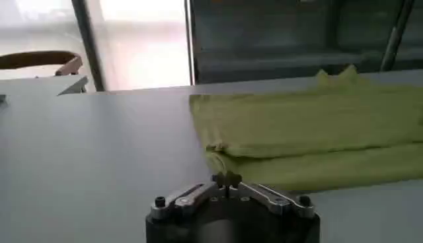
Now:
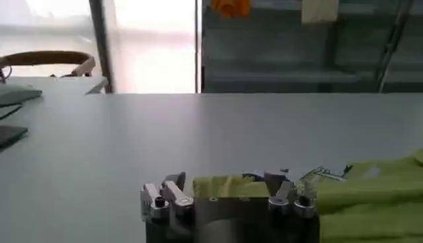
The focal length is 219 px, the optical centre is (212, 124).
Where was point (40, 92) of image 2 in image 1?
[3, 96]
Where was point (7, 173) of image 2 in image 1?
out of view
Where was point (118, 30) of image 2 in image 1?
[105, 27]
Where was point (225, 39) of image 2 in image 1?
[217, 27]
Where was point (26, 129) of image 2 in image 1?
out of view
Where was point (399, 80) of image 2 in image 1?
[408, 57]
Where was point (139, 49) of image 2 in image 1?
[128, 44]
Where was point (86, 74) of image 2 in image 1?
[73, 74]
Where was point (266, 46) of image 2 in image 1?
[262, 31]
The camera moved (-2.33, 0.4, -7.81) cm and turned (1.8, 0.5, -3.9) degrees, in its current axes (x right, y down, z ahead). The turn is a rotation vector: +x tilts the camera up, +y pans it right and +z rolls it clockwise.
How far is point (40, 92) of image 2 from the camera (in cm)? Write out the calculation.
Match in image 1: (3, 96)
Lens distortion: small
With the camera's turn undone = (3, 96) rotated by (-1.8, -0.5, 3.9) degrees = (2, 89)
Disparity in x = 2 - 40 = -38 px
Pixels from centre = 2 - 212 = -210 px
Depth = (focal length * move right - pixels from centre * move ahead) / disparity = (219 * (-2.33) - (-210) * (-7.81)) / (-38) = (-510.27 - 1640.1) / (-38) = -2150.37 / (-38) = 56.6 cm
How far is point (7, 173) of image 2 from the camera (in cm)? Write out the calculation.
Match in image 1: out of view, so can't triangulate
Depth by eye ≈ 29.3 cm
